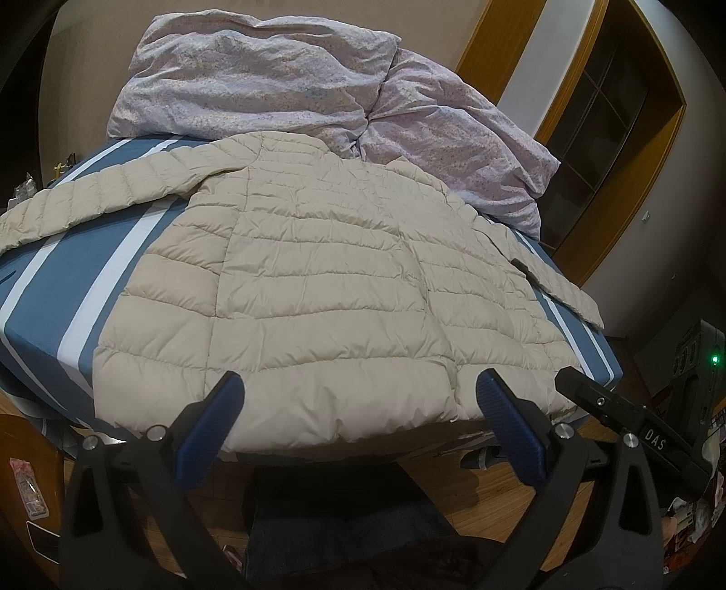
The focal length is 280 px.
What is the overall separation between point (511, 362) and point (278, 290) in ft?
0.782

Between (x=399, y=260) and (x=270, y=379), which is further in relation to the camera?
(x=399, y=260)

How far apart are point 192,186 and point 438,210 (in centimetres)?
42.0

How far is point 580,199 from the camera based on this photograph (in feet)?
4.114

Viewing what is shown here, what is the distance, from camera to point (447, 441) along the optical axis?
0.649 ft

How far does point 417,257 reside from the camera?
32.7cm

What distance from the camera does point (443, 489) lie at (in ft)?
2.305

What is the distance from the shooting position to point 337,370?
0.175 meters

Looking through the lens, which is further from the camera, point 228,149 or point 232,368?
point 228,149

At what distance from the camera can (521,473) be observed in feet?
0.204

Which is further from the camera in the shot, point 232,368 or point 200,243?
point 200,243

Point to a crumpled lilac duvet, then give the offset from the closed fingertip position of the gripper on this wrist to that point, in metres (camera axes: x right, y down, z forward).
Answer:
[272, 76], offset (-0.188, -0.495, 0.299)

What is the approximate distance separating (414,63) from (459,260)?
20.36 inches

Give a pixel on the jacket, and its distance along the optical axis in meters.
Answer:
[317,282], 0.237 meters

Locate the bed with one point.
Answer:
(41, 290)

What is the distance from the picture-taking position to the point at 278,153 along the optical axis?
1.385 feet

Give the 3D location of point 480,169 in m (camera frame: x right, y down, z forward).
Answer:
(0.292, -0.311, 0.592)

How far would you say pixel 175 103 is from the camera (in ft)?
1.273

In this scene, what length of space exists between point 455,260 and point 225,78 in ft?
1.946

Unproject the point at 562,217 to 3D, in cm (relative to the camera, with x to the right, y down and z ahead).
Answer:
(124.6, -48.6, 135.6)
